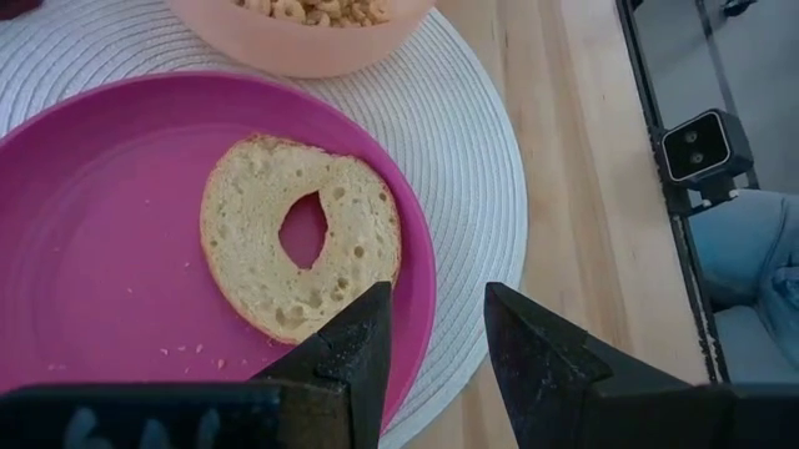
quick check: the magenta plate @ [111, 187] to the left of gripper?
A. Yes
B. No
A
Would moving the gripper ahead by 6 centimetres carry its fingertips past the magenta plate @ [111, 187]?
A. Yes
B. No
B
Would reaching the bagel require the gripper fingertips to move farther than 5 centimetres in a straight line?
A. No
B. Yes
B
